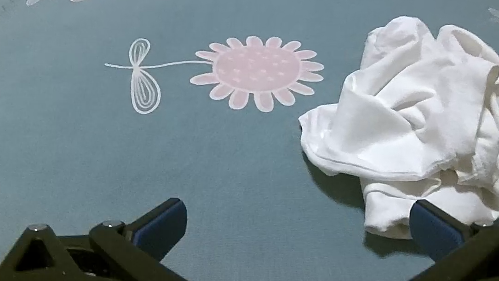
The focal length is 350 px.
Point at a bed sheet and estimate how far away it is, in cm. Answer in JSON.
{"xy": [119, 160], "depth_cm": 27.8}
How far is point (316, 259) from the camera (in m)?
0.236
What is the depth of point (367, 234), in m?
0.250
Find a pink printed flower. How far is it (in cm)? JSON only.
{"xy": [259, 73], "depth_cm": 37.1}
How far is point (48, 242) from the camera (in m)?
0.070
